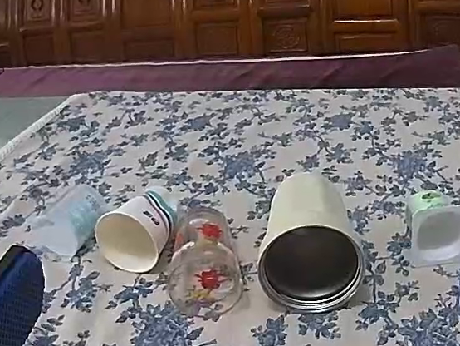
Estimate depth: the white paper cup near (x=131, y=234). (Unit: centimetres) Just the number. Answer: 49.2
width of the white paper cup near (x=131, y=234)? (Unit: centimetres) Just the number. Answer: 8.8
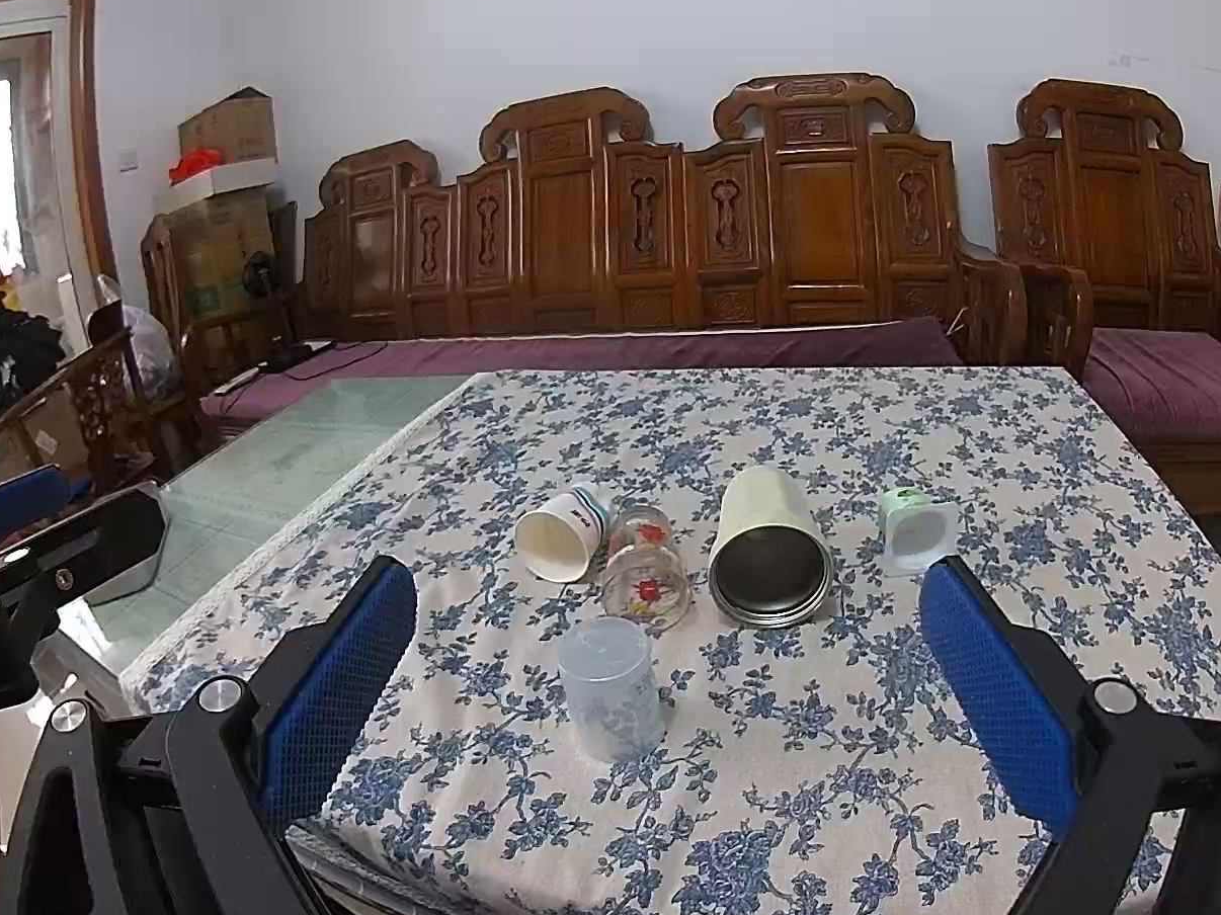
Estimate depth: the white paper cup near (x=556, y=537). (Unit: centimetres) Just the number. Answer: 51.4
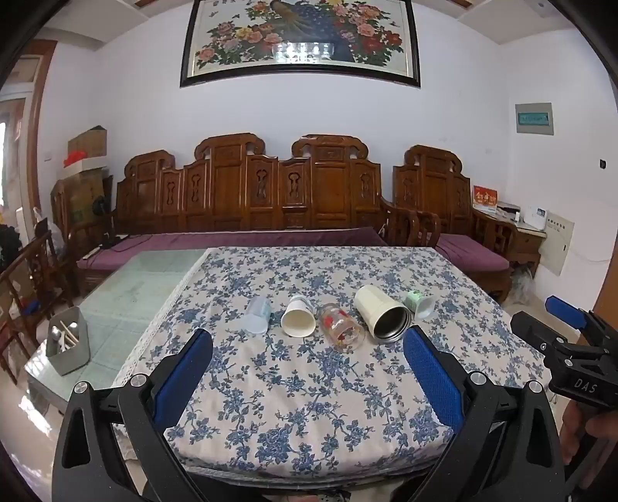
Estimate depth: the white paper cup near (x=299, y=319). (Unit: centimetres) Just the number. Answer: 47.6
